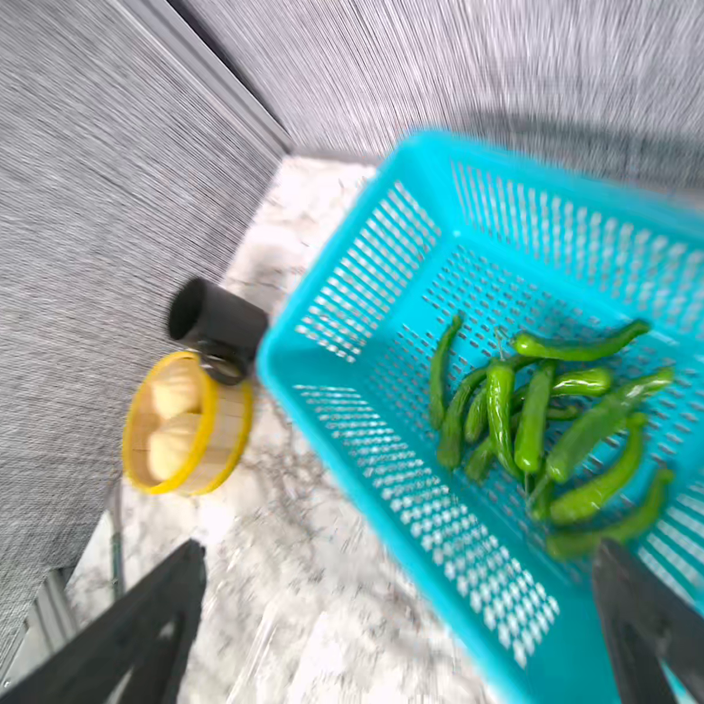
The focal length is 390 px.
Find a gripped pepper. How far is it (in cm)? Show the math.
Position in the image: (458, 318)
Edge pixels: (430, 424), (450, 321)
Size in pixels = sqrt((450 - 430)**2 + (424 - 321)**2) = 105 px
True size ~ 9.6 cm
Depth = focal length * true size / size in pixels = 390 * 9.6 / 105 = 35.7 cm
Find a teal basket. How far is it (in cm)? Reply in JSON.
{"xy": [474, 230], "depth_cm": 40.4}
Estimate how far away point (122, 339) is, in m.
0.602
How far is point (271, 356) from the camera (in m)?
0.367
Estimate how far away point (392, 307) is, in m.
0.422
